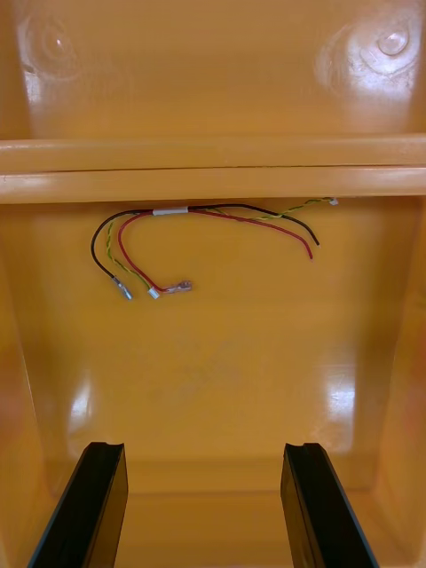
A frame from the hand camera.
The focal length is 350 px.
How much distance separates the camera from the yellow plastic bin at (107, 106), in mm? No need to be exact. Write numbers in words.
two hundred twenty-four millimetres
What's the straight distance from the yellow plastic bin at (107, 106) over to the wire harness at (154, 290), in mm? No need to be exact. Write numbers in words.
one hundred twenty-seven millimetres
